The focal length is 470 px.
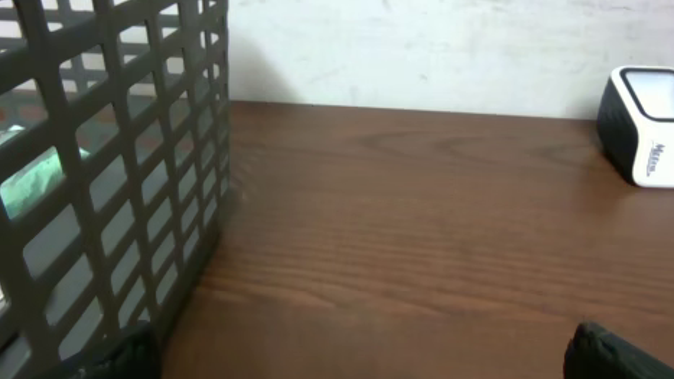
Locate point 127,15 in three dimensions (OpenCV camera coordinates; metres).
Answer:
(-0.082, -0.069, 0.187)

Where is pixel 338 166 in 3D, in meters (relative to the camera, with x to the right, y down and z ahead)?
(0.002, -0.024, 0.479)

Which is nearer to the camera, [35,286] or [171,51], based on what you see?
[35,286]

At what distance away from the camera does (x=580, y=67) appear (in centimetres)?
54.6

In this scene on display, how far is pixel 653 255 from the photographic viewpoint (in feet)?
1.19

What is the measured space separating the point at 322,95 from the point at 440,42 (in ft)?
0.53

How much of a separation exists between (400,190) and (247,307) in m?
0.19

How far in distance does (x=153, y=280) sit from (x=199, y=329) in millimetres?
67

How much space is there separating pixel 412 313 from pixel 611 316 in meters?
0.14

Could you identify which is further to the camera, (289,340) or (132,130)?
(289,340)

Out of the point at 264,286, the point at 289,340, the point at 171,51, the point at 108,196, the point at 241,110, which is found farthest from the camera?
the point at 241,110

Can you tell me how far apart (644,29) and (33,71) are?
59.8cm

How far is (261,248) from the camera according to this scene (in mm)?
373

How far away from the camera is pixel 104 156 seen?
0.18 metres

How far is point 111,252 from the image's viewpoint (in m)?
0.20

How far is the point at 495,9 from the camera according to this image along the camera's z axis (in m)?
0.52

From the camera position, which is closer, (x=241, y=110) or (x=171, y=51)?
(x=171, y=51)

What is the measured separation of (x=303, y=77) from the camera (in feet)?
1.94

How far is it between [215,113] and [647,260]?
1.136ft

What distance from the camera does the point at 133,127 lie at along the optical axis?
206mm

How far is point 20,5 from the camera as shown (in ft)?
0.43

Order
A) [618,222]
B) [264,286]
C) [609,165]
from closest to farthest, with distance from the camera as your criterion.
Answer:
[264,286], [618,222], [609,165]

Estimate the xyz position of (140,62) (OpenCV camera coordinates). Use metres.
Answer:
(-0.083, -0.054, 0.203)
